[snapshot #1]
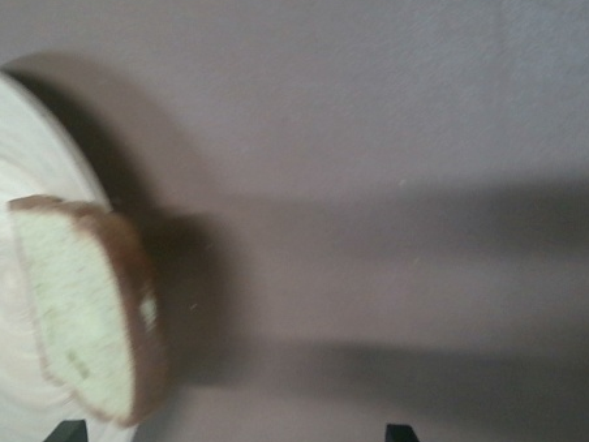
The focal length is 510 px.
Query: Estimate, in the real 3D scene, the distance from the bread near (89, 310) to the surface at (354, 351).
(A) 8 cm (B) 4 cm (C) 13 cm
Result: C
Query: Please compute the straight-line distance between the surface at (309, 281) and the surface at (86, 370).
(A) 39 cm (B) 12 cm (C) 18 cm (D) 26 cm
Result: B
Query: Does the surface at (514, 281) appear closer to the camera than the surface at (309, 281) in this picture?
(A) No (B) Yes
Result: B
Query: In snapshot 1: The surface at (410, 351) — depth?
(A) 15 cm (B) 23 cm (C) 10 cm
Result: B
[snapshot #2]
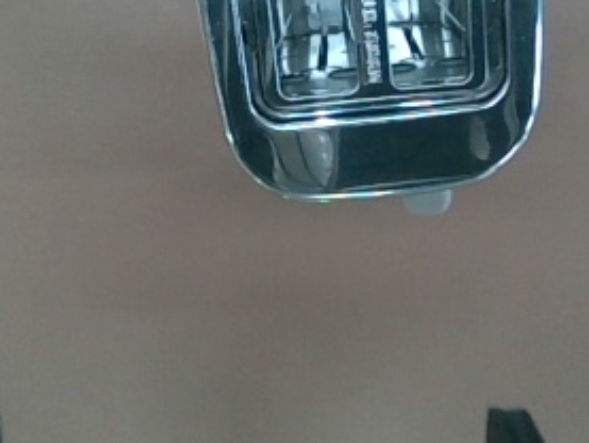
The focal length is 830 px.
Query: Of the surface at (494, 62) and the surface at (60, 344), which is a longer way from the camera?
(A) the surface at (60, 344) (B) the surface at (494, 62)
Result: A
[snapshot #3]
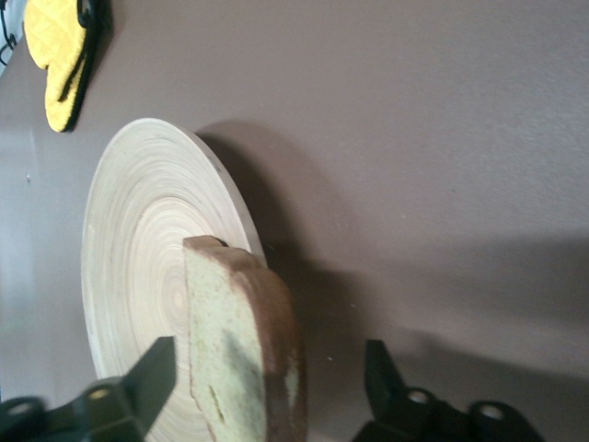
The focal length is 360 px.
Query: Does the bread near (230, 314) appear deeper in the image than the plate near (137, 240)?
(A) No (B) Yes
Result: A
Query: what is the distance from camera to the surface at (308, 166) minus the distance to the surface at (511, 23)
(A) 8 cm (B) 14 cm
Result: A
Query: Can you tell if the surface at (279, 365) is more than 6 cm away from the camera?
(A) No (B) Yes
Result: B
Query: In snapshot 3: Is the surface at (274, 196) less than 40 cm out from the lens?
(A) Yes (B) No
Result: A
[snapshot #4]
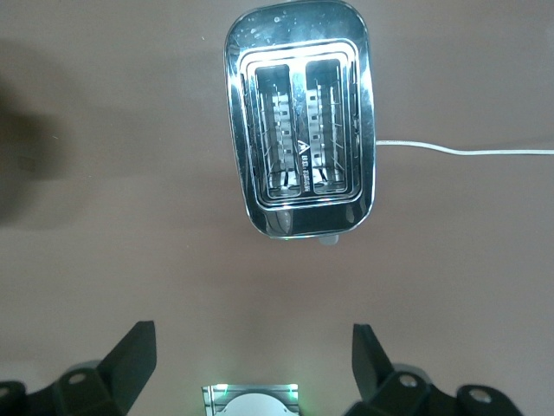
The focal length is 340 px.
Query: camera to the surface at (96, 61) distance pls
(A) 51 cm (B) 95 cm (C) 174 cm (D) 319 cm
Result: A
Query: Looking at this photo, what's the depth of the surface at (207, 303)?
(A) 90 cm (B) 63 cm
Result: B
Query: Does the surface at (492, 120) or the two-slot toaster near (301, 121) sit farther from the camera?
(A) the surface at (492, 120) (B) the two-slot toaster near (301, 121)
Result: A
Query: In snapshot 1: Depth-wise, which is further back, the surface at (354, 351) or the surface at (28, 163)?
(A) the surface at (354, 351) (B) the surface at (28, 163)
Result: B
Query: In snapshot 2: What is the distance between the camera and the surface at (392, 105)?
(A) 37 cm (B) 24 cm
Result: A
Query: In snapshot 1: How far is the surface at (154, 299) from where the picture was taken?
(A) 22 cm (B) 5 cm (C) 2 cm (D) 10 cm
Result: A
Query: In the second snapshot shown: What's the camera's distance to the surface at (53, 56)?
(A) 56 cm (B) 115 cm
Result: A
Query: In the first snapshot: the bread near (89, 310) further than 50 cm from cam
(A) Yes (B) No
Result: B
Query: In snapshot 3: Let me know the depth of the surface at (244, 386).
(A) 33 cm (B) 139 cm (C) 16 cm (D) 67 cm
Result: C
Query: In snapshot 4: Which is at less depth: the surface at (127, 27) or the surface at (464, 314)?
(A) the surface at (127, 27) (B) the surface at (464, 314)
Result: A
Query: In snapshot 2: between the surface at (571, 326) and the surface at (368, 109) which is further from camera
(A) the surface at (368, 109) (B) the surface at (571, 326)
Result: B
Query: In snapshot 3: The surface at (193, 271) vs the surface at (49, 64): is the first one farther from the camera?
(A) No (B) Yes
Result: A
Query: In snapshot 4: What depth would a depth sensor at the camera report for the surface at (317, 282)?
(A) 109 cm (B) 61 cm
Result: B
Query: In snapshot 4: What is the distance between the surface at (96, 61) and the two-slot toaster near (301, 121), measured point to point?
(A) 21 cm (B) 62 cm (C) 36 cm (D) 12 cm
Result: C
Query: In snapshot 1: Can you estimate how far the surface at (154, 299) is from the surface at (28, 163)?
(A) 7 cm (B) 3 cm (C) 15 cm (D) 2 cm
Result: C
